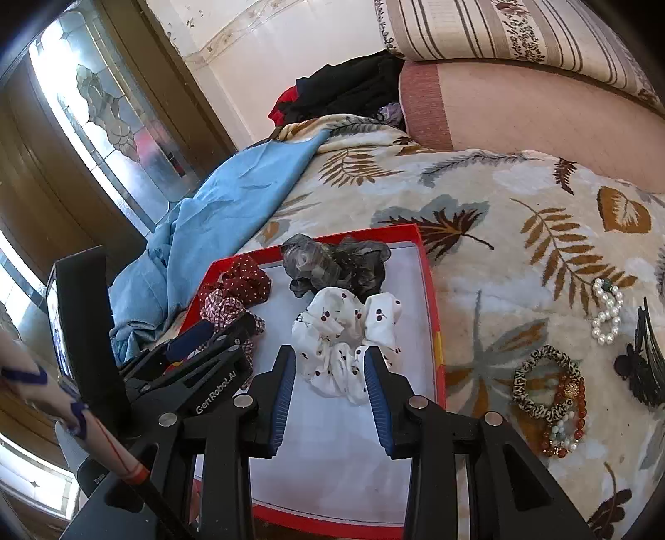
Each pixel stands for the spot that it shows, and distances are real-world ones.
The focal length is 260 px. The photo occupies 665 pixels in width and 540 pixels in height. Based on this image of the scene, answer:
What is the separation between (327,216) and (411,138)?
304mm

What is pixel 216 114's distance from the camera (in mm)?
886

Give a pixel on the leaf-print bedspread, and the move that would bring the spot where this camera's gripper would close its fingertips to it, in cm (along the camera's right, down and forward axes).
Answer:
(519, 199), offset (24.5, -14.8, 11.7)

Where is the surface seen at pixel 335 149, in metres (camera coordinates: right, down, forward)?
(0.015, -0.283, 0.474)

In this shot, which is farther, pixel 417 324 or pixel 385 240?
pixel 385 240

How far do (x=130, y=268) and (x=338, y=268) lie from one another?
529 millimetres

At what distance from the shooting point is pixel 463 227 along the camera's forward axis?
9.96 inches

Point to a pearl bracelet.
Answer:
(607, 312)

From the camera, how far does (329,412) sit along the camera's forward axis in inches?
7.08

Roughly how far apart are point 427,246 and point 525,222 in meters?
0.129

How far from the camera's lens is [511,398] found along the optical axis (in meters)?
0.139

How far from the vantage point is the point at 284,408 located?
86mm

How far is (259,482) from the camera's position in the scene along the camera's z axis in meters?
0.155

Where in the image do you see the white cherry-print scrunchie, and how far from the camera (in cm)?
[346, 331], 18.8 cm

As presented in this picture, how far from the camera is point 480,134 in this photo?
354mm

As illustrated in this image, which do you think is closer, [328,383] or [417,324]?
[328,383]

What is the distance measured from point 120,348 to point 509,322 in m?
0.489

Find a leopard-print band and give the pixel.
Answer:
[553,399]

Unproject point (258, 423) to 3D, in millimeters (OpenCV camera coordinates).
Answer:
(-22, 43, 70)

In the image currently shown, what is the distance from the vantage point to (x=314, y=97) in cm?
57.0

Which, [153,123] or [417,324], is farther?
[153,123]
